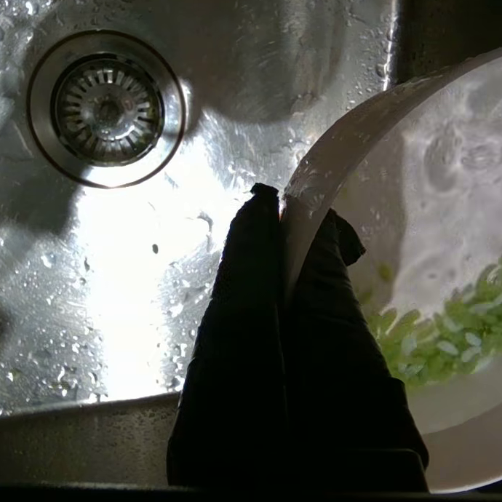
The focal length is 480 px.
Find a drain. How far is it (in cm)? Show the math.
Pixel: (105, 104)
Edges: (33, 77), (179, 141)
Size in the image = sqrt((179 - 33)**2 + (141 - 77)**2) = 159 px
Real size ~ 11.5 cm
Depth = focal length * real size / size in the image = 480 * 11.5 / 159 = 34.7 cm
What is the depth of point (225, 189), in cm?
40.3
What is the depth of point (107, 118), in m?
0.365
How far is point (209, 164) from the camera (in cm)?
39.2
